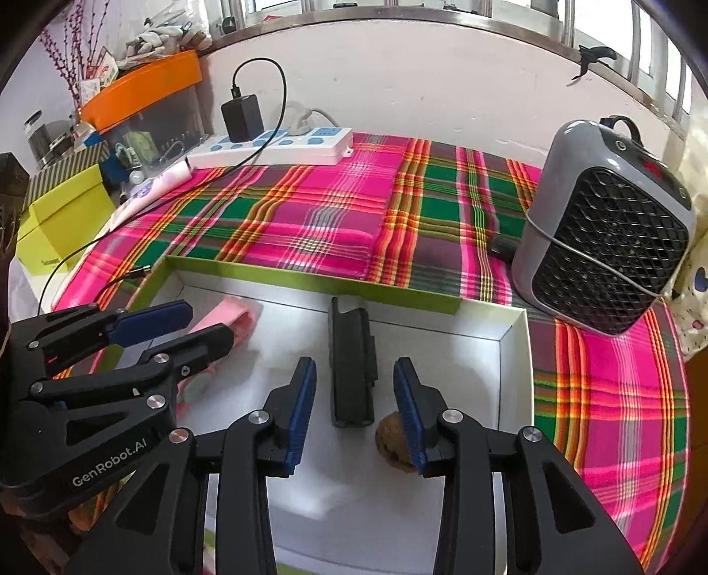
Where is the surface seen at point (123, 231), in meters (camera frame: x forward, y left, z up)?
(0.262, 0.307, 0.087)

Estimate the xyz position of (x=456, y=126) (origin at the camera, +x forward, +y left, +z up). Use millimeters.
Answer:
(352, -167, 273)

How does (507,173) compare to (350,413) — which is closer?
(350,413)

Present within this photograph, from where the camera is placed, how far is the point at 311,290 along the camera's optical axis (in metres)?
0.15

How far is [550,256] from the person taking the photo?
0.407 ft

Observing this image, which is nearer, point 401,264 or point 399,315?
point 399,315

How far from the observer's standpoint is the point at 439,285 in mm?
180

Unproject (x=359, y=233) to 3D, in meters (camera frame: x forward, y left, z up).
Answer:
(0.216, -0.005, 0.051)

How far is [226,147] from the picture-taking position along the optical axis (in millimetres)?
318

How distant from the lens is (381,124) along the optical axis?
15.35 inches

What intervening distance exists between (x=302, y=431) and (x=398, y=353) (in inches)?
3.20

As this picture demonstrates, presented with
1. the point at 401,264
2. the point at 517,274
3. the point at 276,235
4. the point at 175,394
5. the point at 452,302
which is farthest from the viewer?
the point at 276,235

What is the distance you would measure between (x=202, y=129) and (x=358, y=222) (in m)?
0.47

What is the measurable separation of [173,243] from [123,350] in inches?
5.39

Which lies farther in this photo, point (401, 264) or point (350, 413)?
point (401, 264)

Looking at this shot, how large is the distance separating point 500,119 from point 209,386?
0.49 metres

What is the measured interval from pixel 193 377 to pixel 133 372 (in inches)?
2.39

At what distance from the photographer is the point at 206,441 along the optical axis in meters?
0.07

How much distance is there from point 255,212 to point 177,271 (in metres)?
0.10

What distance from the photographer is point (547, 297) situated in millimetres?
142

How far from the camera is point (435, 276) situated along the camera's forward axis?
0.18 m

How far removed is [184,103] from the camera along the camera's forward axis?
13.77 inches

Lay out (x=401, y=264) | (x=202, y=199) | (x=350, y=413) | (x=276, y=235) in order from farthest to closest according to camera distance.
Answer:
(x=202, y=199)
(x=276, y=235)
(x=401, y=264)
(x=350, y=413)
